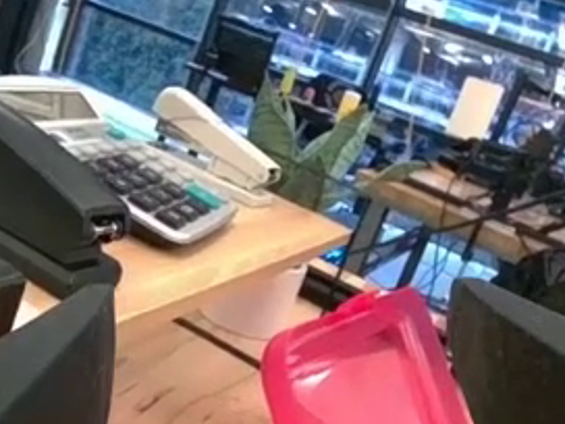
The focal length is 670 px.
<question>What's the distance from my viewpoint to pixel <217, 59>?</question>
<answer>approximately 362.9 cm</answer>
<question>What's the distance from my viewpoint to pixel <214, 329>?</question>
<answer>approximately 62.6 cm</answer>
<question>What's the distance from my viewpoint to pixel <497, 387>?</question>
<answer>approximately 9.3 cm</answer>
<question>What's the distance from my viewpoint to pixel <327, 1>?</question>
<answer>approximately 386.6 cm</answer>
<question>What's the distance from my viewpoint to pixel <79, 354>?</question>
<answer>approximately 8.3 cm</answer>
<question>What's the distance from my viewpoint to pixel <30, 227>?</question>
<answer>approximately 27.0 cm</answer>
